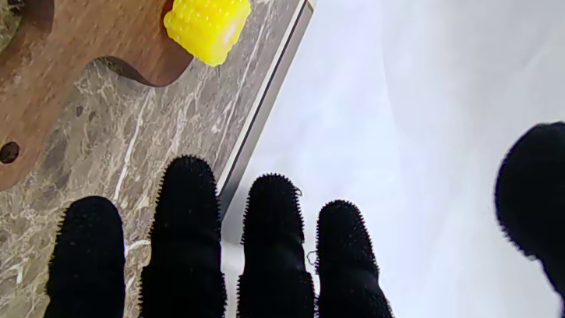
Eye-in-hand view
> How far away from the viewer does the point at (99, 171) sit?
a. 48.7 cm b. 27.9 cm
b. 27.9 cm
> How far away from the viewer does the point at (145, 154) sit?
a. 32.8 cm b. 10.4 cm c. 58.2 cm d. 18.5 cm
a. 32.8 cm
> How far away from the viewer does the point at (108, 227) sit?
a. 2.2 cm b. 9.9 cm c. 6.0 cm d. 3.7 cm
b. 9.9 cm
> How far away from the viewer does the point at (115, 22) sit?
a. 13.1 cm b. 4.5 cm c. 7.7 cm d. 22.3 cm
d. 22.3 cm
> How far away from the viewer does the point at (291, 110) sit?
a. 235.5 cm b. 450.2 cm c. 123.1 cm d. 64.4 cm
d. 64.4 cm
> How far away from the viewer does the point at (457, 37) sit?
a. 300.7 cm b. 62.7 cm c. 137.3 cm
b. 62.7 cm
